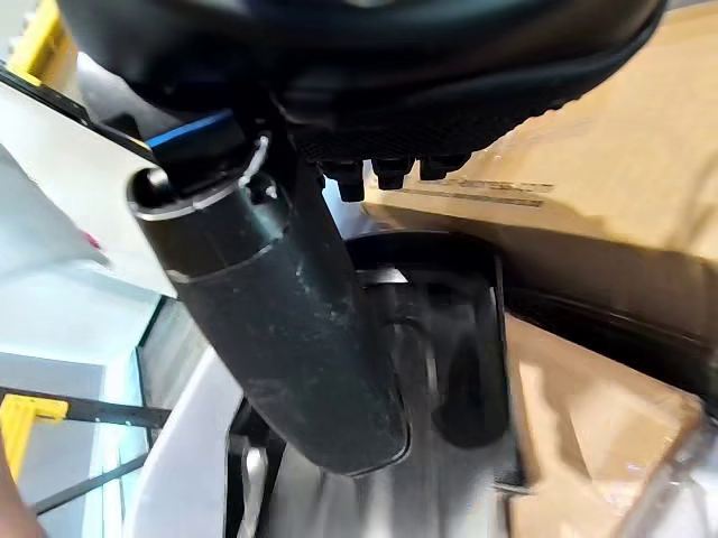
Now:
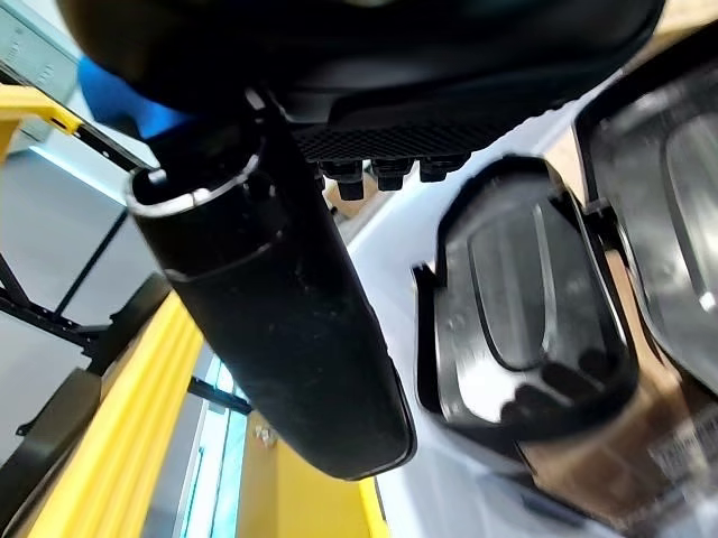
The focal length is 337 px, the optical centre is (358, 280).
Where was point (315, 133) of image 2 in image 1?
on the gripper
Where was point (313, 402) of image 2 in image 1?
on the gripper
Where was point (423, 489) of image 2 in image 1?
out of view
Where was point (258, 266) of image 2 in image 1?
on the gripper
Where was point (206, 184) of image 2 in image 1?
on the gripper
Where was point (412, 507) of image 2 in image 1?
out of view
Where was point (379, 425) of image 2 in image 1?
on the gripper
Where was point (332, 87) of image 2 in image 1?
on the gripper
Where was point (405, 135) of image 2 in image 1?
on the gripper
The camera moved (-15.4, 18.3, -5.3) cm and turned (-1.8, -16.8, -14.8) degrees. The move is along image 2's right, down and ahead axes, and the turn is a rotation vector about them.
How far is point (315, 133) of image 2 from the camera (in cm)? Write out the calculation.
Same point in image 1: it moves with the camera, so can't triangulate
Depth ≈ 6.1 cm
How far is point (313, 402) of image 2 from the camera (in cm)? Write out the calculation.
Same point in image 1: it moves with the camera, so can't triangulate
Depth ≈ 7.3 cm
